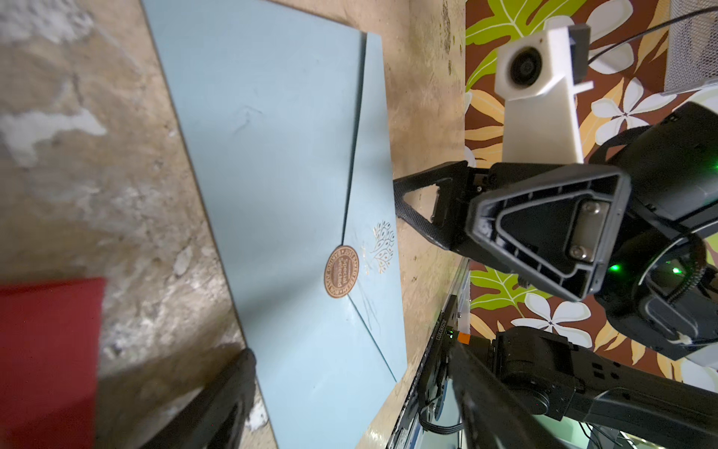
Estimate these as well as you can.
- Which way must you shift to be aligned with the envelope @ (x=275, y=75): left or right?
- My answer: left.
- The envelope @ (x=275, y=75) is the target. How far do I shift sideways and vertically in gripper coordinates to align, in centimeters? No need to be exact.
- It's 3 cm left and 9 cm up in the gripper's frame.
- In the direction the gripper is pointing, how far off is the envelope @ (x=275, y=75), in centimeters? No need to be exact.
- 5 cm along the approach axis.
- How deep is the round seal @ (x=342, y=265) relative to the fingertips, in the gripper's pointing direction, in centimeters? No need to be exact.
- 6 cm more.
